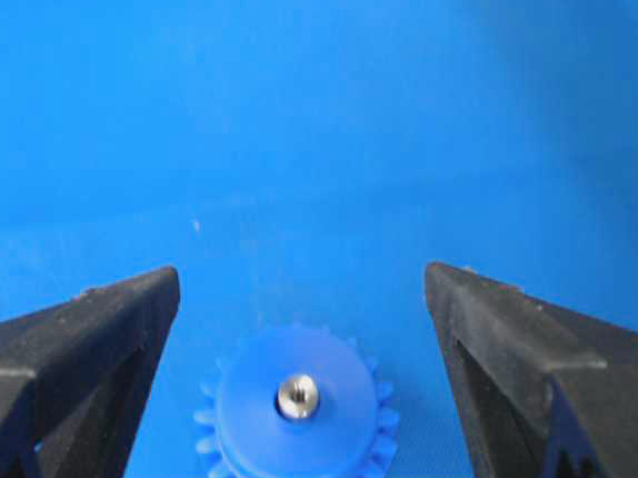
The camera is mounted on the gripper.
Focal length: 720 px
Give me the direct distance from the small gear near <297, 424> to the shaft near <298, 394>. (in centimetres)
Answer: 0.8cm
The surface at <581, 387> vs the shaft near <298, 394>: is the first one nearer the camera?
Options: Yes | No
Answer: Yes
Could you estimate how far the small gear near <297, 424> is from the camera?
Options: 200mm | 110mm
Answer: 200mm
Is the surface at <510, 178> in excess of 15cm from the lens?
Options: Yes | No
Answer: Yes
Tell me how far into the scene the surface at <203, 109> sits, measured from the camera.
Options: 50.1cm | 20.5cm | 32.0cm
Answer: 32.0cm
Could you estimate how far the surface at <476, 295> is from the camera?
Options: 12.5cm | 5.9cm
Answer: 12.5cm
